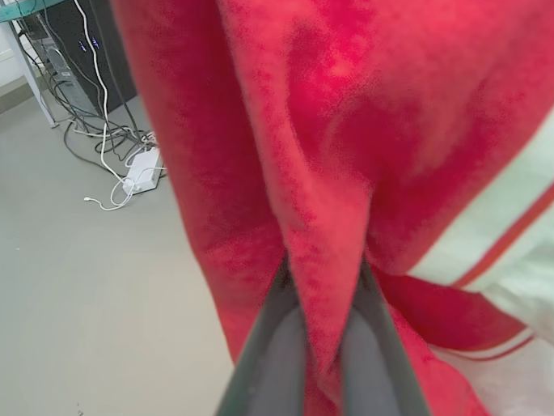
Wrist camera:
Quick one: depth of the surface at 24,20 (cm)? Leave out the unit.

161.6

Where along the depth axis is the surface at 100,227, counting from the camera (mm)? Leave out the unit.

1141

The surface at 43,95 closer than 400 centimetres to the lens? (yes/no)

Yes.

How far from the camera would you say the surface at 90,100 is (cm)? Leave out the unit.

178.5

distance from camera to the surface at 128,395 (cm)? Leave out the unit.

69.1

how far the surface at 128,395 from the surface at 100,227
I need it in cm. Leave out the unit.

57.0

